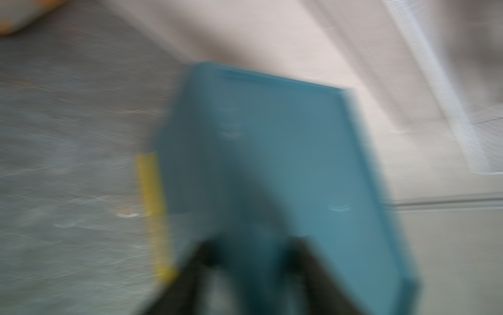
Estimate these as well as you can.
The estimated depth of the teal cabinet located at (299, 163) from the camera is 120 millimetres.
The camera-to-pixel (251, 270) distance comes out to 71 millimetres.
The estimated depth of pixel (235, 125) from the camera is 95 millimetres.
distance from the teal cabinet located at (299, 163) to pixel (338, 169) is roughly 50 millimetres
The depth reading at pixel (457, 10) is 236 millimetres.
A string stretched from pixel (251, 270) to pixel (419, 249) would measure 901 millimetres.
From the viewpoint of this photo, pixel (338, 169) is 148 millimetres away.
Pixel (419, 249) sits 649 millimetres from the camera.
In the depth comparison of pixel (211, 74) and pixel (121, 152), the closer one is pixel (211, 74).
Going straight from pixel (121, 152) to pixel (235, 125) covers 226 millimetres.
